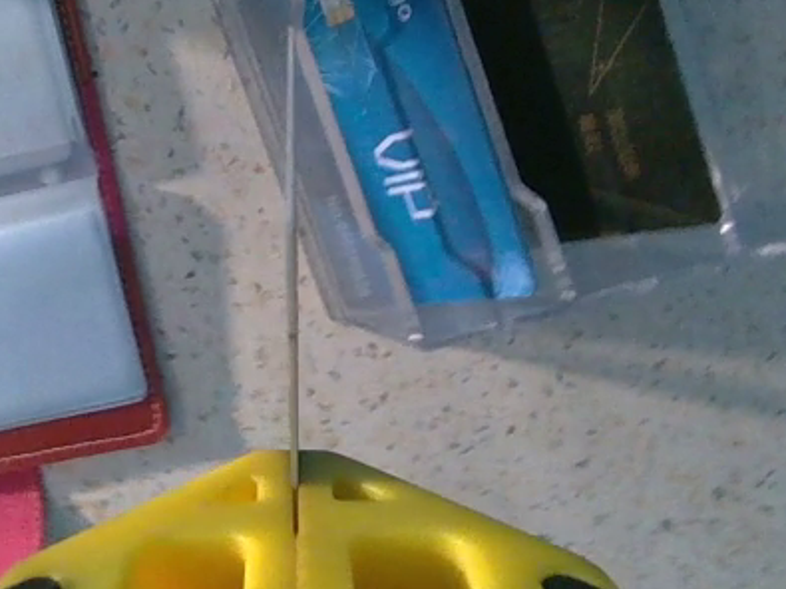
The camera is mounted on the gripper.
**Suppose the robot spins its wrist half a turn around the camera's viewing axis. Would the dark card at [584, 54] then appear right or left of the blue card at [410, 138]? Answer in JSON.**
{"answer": "left"}

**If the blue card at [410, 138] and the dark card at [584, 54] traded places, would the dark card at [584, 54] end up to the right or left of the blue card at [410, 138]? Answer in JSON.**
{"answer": "left"}

